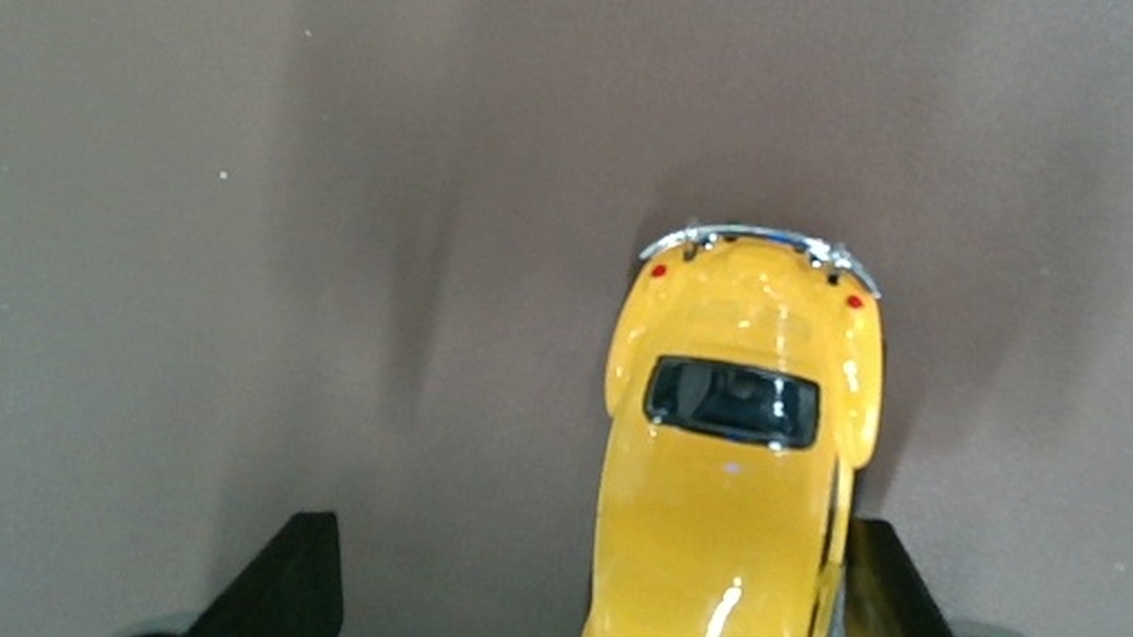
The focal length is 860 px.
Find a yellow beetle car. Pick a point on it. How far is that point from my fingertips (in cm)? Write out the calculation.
Where the fingertips would meet: pixel (600, 537), depth ≈ 16.4 cm
Yellow beetle car: pixel (749, 344), depth ≈ 13.3 cm
Forward = object depth − fingertip depth = 13.3 − 16.4 = -3.1 cm
Right of the fingertips ≈ 2.5 cm
Down from the fingertips ≈ -4.1 cm
Distance = √(forward² + right² + down²) = √((-3.1)² + 2.5² + (-4.1)²) = 5.7 cm
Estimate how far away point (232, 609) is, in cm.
11.7
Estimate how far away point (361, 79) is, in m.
0.166
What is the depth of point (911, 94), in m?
0.145
